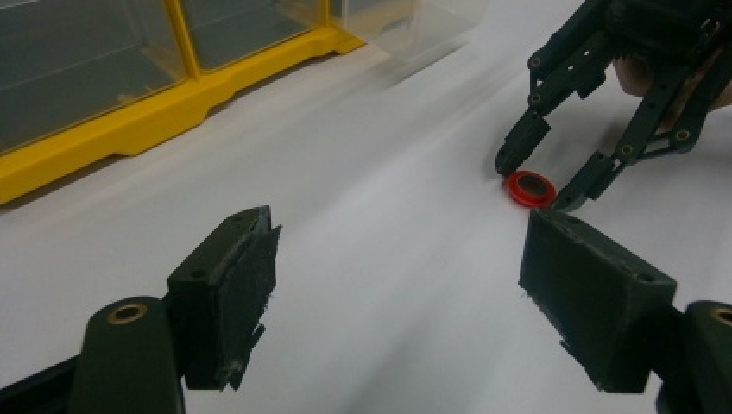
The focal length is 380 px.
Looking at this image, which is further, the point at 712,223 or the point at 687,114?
the point at 712,223

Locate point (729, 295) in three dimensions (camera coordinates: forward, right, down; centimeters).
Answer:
(19.4, 19.1, 4.7)

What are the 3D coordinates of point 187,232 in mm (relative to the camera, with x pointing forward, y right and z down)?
(203, -96, 14)

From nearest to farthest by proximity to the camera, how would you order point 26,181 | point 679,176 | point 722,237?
point 26,181, point 722,237, point 679,176

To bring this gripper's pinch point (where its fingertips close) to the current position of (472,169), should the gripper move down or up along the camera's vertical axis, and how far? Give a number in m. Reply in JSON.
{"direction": "up", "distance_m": 0.031}

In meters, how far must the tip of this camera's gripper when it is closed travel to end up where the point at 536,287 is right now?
0.040

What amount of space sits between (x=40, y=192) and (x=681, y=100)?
0.350 meters

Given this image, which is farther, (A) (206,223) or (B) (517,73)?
(B) (517,73)

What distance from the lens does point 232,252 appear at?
0.078 m

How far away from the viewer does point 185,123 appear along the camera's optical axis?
0.252 m

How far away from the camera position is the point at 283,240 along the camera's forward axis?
20.2 centimetres

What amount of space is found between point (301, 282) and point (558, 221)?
12.9 cm

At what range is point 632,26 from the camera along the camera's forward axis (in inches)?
7.38

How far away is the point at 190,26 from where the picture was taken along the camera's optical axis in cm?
23.2

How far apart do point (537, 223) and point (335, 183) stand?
0.501 ft

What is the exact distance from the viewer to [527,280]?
4.00 inches

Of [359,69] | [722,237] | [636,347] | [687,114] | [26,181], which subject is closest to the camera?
[636,347]

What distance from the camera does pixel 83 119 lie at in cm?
21.9

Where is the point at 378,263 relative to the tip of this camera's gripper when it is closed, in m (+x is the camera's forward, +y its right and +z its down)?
(0.083, -0.003, 0.023)

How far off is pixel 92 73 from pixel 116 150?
45 mm

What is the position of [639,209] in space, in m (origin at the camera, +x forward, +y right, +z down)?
(0.232, 0.172, 0.002)

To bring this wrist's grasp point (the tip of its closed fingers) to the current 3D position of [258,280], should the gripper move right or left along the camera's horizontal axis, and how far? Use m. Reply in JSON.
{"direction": "left", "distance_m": 0.036}

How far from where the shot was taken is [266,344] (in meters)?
0.165

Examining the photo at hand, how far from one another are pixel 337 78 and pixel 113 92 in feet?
0.530

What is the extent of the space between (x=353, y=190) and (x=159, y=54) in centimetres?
14.8

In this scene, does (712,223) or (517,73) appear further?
(517,73)

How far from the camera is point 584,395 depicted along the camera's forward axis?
0.157m
